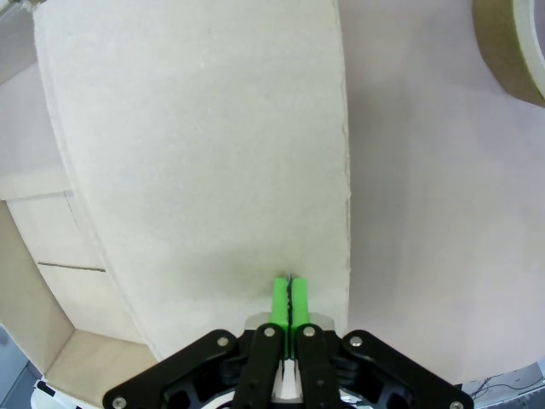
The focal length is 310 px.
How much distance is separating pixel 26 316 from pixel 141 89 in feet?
1.209

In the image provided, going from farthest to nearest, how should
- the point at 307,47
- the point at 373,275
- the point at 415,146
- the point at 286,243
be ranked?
the point at 373,275, the point at 415,146, the point at 286,243, the point at 307,47

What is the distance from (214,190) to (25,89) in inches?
9.78

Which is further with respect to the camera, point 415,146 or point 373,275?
point 373,275

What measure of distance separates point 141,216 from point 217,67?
79mm

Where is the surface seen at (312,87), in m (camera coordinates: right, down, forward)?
(0.017, -0.044, 0.102)

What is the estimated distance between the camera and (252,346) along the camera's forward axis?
0.311 feet

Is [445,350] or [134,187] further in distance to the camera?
[445,350]

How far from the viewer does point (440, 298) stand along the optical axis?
0.771 feet

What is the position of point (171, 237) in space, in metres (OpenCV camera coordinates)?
(-0.044, 0.011, 0.143)

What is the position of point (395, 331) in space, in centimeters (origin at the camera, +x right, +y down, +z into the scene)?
(12.3, 11.1, 26.2)

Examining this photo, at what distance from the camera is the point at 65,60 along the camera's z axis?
4.21 inches

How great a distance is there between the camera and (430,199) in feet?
0.647

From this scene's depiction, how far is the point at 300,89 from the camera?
10.2cm

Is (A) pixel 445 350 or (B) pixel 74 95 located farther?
(A) pixel 445 350

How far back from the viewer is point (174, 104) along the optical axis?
0.373 ft

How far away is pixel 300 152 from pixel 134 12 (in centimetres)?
8.6

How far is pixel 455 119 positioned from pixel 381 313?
173 mm

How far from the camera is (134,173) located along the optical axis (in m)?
0.132

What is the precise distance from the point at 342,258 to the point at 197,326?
0.091 meters

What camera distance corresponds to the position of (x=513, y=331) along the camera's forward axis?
0.780 ft

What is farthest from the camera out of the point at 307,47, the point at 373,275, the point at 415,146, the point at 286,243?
the point at 373,275

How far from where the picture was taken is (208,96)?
11.2 cm
